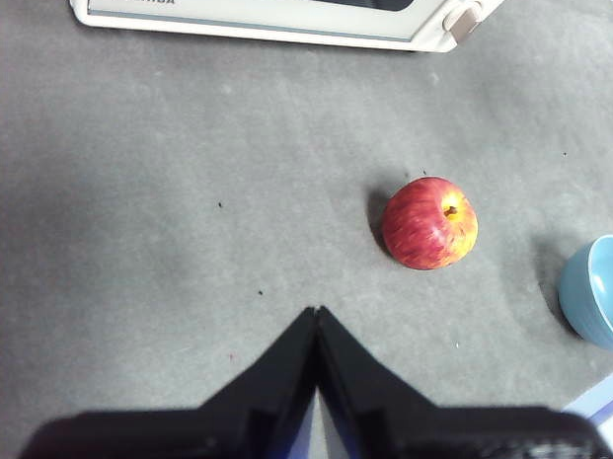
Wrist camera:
- please estimate depth for the surface at 368,424
Answer in meters. Answer in JSON.
- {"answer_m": 0.062}
- depth from camera for the apple at 429,222
Answer in meters. Answer in JSON.
- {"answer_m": 0.351}
- I need to know: is the surface at 25,178 nearer the camera than the surface at 604,111 is? Answer in JSON.
- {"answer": true}
- Please compute the straight-line distance between the apple at 429,222 and the surface at 55,395. Answer in meters. Answer in JSON.
- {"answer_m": 0.274}
